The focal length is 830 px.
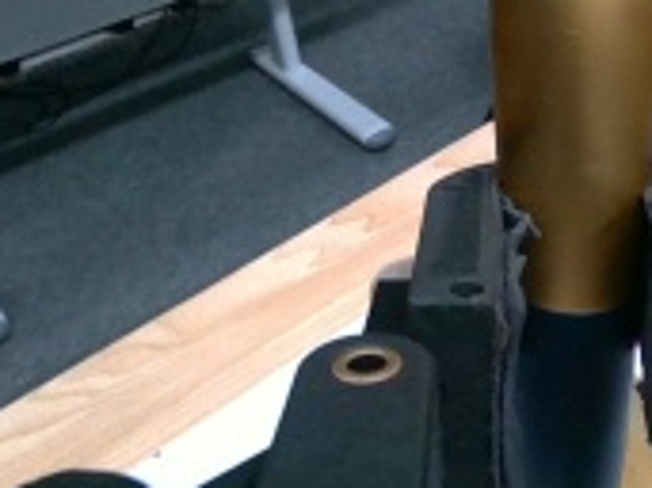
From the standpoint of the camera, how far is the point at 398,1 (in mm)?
2160

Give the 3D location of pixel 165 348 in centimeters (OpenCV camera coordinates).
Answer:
(-7.8, 5.3, 44.7)

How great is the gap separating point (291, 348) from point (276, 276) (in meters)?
0.06

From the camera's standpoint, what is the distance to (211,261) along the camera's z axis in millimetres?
1496

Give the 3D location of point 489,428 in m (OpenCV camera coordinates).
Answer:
(0.015, 0.017, 0.076)

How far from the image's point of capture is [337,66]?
1.94 metres

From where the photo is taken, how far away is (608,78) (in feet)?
0.26

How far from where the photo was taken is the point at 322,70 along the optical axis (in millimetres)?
1942

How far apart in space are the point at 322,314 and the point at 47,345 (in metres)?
1.07

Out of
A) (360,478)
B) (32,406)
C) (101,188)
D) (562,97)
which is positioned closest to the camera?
(360,478)

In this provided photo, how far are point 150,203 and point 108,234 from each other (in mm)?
99

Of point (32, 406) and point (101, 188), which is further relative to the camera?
point (101, 188)

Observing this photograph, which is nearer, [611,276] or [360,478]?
[360,478]

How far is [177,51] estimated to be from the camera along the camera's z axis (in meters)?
2.13

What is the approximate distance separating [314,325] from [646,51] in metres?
0.37

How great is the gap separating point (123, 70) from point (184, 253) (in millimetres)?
737

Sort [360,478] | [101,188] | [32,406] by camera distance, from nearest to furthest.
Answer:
1. [360,478]
2. [32,406]
3. [101,188]

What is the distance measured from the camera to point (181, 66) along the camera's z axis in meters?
2.05

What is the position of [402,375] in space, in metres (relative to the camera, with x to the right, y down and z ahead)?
(0.006, 0.011, 0.069)

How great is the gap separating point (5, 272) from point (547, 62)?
5.247 ft

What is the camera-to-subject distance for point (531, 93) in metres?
0.08

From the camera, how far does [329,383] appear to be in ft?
0.23
